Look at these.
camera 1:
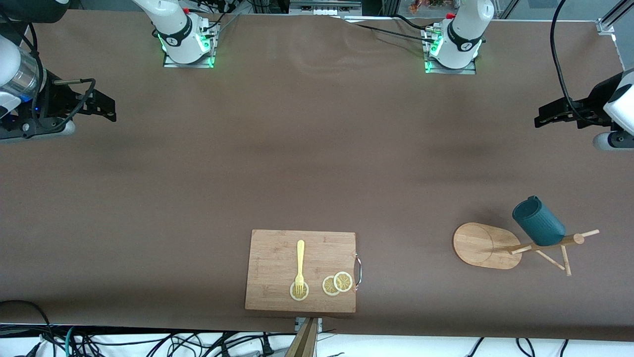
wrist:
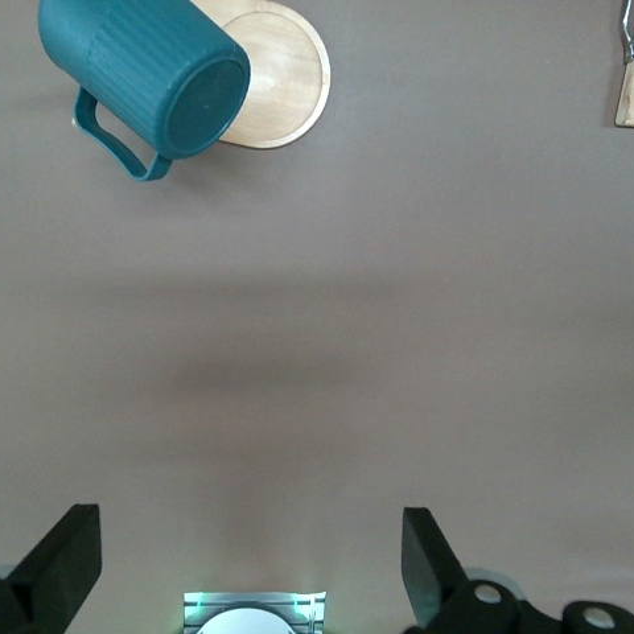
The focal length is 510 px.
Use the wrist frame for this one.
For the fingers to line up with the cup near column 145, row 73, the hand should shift 6 centimetres left.
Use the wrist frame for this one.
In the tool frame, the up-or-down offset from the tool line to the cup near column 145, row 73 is 18 centimetres up.
